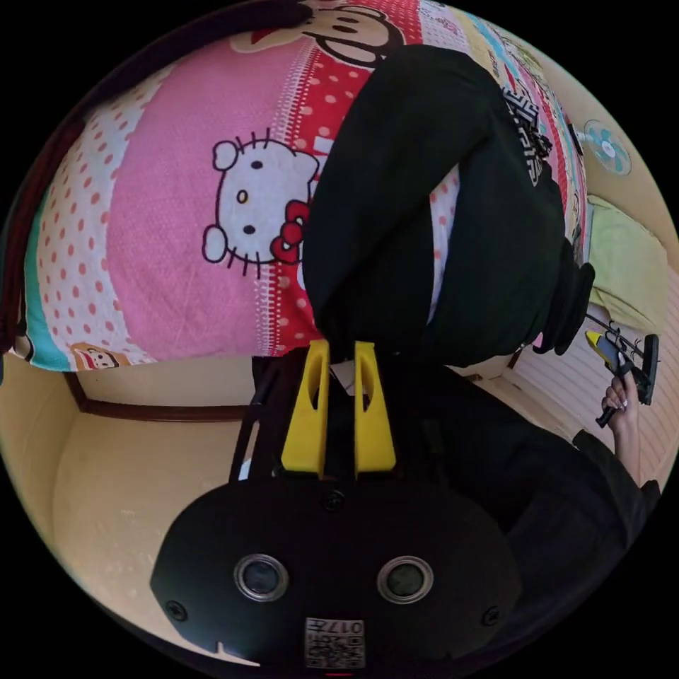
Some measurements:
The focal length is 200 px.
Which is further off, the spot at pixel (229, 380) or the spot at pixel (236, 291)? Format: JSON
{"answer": "spot at pixel (229, 380)"}
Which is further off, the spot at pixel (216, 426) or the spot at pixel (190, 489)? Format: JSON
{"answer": "spot at pixel (216, 426)"}
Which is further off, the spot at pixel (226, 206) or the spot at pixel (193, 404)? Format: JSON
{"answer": "spot at pixel (193, 404)"}
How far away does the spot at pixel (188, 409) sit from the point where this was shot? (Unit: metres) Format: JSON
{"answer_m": 1.010}
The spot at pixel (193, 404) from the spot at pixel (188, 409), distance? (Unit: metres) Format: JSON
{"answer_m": 0.051}
